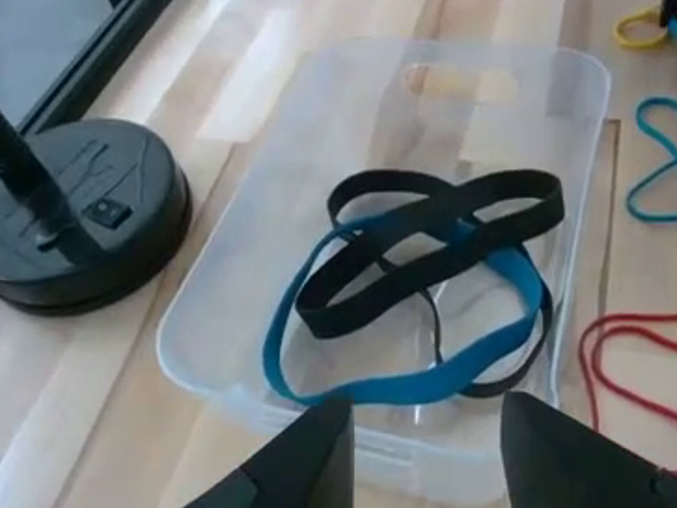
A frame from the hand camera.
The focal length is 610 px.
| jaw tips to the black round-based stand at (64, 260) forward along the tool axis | 0.202 metres |
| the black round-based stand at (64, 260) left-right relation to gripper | Left |
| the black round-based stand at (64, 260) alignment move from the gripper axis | 0.170 metres to the left, 0.025 metres down |
